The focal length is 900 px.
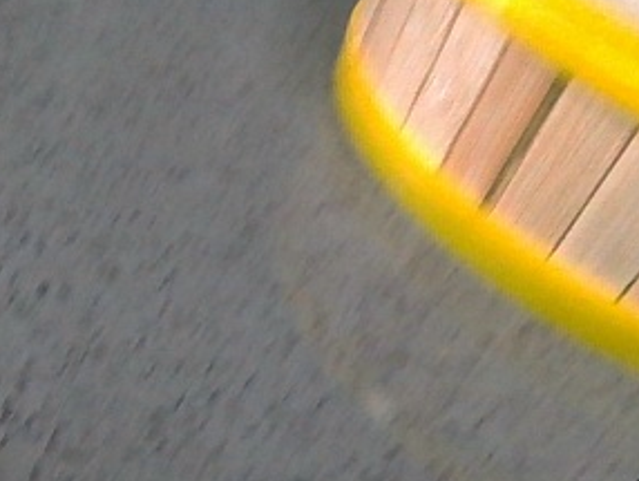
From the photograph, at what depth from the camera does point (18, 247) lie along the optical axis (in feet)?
0.600

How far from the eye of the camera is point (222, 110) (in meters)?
0.258

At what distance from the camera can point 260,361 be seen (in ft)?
0.595

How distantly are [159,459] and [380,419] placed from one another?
4.9 centimetres

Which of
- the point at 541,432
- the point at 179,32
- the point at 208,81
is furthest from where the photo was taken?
the point at 179,32

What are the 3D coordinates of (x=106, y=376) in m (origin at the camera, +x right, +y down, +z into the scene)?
(-0.040, 0.026, 0.163)

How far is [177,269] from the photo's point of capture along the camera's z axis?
0.196m

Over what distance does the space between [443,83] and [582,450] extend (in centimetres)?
10.2

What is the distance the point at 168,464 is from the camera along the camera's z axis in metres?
0.153

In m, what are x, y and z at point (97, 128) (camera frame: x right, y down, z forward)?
(-0.058, -0.029, 0.229)

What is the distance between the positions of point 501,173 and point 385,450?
3.34 inches

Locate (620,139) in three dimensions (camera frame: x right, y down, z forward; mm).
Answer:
(64, -21, 207)

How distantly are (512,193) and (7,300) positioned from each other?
12.4cm

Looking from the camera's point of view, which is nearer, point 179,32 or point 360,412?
point 360,412

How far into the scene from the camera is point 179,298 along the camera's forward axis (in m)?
0.188

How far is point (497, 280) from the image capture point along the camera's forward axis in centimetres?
23.4

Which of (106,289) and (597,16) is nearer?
(106,289)

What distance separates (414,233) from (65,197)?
91mm

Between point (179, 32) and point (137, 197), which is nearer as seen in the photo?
point (137, 197)

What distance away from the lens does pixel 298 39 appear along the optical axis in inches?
12.41

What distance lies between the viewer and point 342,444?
0.172 m

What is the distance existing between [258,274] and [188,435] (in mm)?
53

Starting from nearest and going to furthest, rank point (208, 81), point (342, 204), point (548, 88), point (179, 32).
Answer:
point (548, 88) → point (342, 204) → point (208, 81) → point (179, 32)
